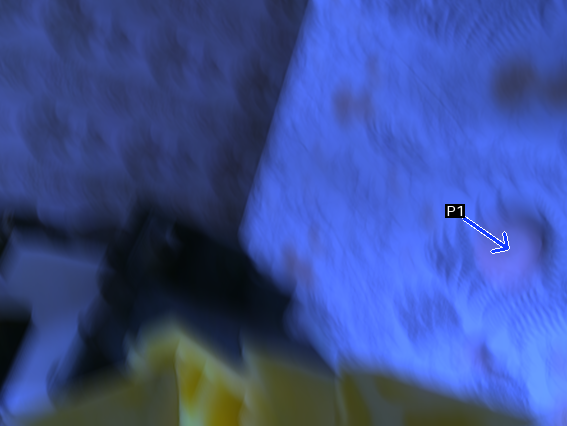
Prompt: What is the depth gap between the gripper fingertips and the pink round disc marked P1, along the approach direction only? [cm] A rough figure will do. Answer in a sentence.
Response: Measured along the approach axis, the fingertips are short of the pink round disc marked P1 by 23 centimeters.

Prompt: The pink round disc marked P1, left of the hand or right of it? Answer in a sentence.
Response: The pink round disc marked P1 is positioned to the gripper's right.

